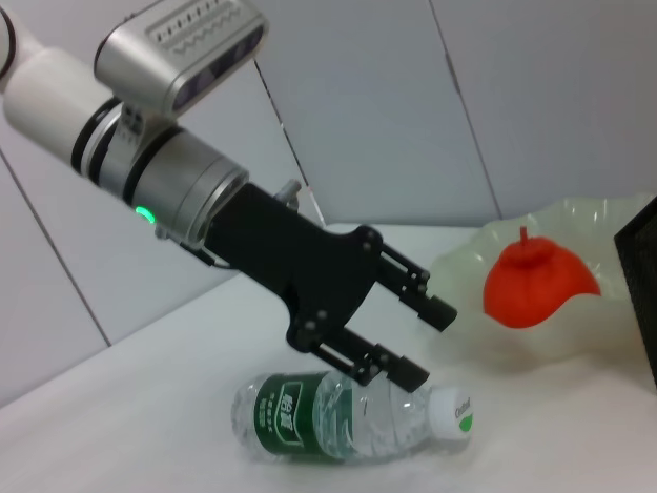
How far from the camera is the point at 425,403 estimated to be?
0.398 meters

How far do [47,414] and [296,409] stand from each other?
17.77 inches

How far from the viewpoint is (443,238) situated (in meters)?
0.795

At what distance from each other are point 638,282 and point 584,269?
133 mm

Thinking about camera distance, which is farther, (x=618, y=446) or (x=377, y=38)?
(x=377, y=38)

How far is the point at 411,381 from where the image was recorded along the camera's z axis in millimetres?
358

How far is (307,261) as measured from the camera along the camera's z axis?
0.342 meters

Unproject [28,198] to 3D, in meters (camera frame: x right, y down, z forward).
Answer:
(-0.391, -0.063, 0.846)

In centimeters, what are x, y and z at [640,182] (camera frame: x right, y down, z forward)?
(29.1, -6.0, 59.6)

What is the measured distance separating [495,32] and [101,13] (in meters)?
0.544

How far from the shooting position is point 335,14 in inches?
31.95

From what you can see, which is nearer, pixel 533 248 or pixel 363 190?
pixel 533 248

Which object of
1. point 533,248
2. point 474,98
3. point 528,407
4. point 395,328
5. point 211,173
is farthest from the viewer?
point 474,98

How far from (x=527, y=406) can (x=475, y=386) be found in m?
0.051

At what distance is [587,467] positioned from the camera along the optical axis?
35.6cm

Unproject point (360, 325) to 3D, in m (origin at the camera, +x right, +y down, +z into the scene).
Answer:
(0.032, 0.081, 0.650)

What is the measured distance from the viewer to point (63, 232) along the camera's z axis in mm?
873

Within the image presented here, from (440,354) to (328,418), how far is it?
0.486 feet

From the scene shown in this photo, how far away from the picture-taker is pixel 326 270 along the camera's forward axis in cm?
34.3

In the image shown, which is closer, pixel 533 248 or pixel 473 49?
pixel 533 248

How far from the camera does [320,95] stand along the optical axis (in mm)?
925

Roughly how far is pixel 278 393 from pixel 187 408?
0.688 ft

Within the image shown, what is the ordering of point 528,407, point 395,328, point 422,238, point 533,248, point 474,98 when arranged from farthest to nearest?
point 422,238 → point 474,98 → point 395,328 → point 533,248 → point 528,407
